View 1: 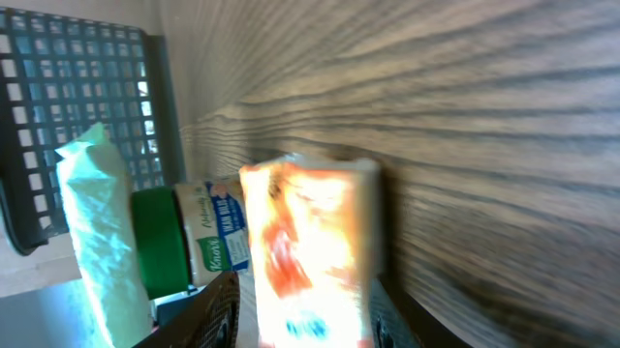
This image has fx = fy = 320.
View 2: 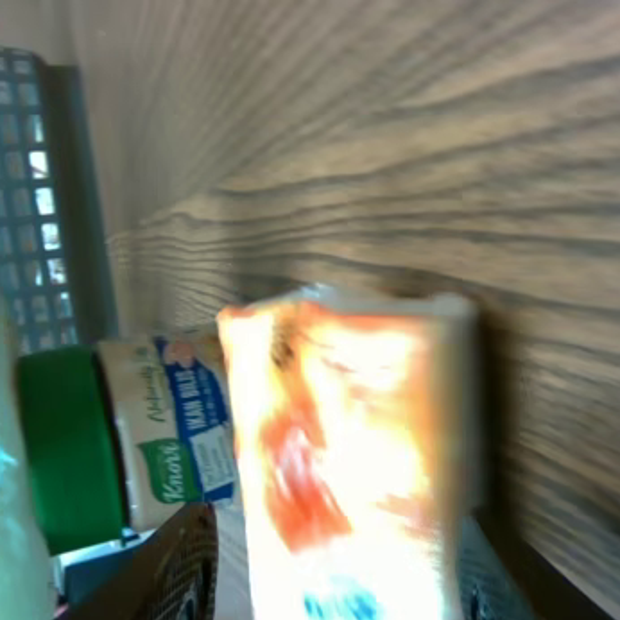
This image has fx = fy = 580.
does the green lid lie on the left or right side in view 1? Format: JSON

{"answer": "left"}

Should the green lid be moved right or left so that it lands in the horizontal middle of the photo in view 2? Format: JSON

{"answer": "right"}

